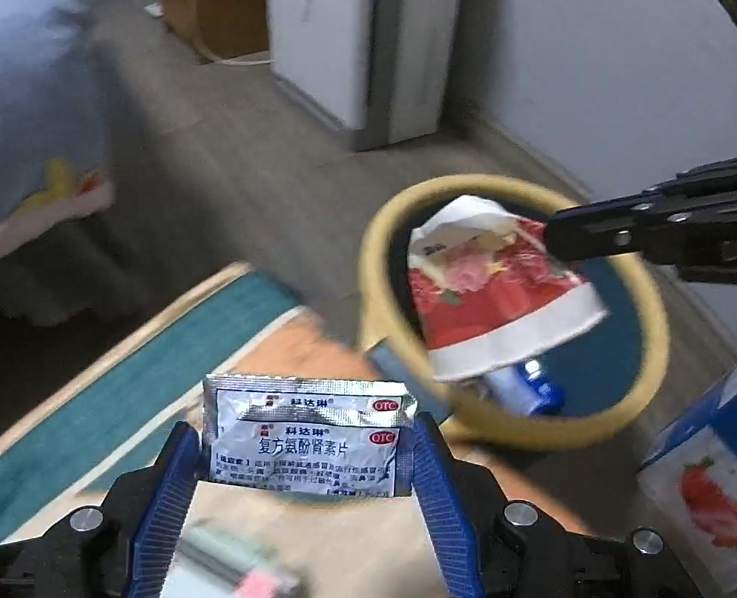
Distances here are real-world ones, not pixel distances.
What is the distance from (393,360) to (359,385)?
167mm

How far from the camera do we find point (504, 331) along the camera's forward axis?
0.19 meters

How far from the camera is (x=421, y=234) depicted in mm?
215

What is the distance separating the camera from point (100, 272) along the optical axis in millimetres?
456

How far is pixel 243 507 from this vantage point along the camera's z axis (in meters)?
0.24

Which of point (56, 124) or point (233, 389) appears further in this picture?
point (56, 124)

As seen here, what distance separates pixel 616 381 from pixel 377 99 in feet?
2.22

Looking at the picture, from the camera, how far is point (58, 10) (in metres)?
0.25

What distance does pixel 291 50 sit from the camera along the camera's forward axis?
914 mm

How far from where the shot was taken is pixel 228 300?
1.079 feet

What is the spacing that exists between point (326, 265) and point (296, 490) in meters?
0.59

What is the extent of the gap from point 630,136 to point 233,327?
704 millimetres

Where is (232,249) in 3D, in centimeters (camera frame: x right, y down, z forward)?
(-21.2, -7.9, 69.2)

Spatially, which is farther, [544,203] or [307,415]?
[544,203]

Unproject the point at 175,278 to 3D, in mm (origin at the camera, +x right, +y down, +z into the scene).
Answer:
(-288, -32, 642)

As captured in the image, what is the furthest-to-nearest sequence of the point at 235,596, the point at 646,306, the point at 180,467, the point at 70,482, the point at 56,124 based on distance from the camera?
the point at 646,306, the point at 56,124, the point at 70,482, the point at 235,596, the point at 180,467

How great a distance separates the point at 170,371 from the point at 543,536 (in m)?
0.28

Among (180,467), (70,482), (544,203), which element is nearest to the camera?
(180,467)

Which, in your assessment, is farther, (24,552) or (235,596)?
(235,596)

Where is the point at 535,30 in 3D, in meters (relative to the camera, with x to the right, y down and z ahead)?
(0.324, -0.491, 0.698)

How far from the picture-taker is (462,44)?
860 mm

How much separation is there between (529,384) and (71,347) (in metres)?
0.59

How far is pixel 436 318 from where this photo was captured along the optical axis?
0.702 ft
